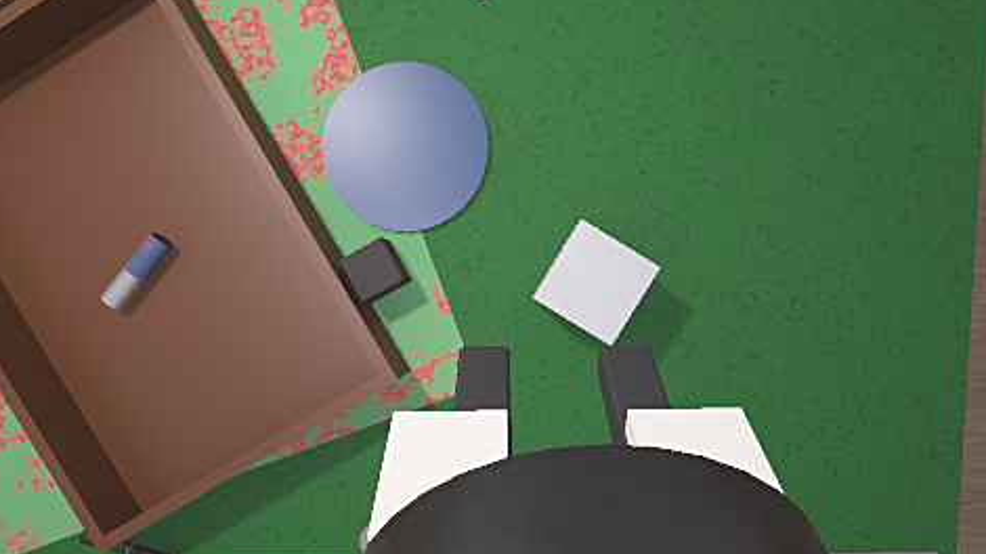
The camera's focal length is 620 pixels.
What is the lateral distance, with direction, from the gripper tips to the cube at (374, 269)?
84 mm left.
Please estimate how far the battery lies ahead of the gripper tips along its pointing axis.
200 mm.
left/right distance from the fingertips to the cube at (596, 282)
38 mm right.
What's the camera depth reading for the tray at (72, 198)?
381 mm.
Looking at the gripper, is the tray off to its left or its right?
Left.
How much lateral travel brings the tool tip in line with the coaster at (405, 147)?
69 mm left.
